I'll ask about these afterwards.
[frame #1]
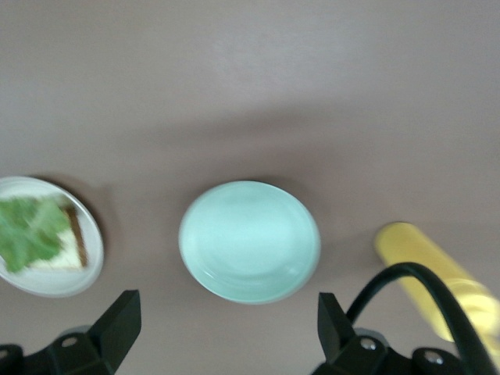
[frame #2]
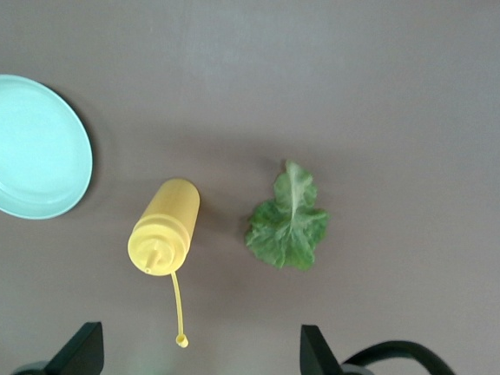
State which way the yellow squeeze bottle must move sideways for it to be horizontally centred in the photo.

right

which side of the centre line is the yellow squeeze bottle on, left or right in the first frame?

right

